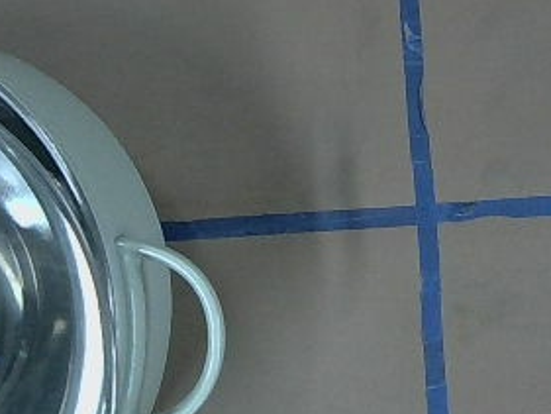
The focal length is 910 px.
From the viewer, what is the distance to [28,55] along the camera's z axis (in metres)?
0.461

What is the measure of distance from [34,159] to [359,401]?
0.700ft

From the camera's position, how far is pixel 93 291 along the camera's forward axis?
33.1 cm

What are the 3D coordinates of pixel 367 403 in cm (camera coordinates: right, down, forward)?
(4.6, 9.6, 46.0)

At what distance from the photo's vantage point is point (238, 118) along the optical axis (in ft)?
1.505

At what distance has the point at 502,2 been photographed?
0.453 meters

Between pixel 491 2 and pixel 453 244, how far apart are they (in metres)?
0.124

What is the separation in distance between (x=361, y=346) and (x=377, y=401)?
1.08 inches

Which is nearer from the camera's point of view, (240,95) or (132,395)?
(132,395)

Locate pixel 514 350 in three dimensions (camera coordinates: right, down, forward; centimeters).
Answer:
(11.8, 7.1, 45.7)

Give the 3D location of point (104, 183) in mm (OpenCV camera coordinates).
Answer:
(-67, -9, 362)

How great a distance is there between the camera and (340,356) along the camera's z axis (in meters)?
0.459

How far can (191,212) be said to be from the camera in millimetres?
460

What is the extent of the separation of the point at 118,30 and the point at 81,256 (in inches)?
6.57

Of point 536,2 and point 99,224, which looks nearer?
point 99,224

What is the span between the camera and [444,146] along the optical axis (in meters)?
0.456

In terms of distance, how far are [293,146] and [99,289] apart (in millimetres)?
158

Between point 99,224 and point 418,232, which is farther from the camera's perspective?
point 418,232

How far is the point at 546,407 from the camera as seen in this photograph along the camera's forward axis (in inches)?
17.98

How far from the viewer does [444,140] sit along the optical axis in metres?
0.456

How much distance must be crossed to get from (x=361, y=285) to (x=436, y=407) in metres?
0.069
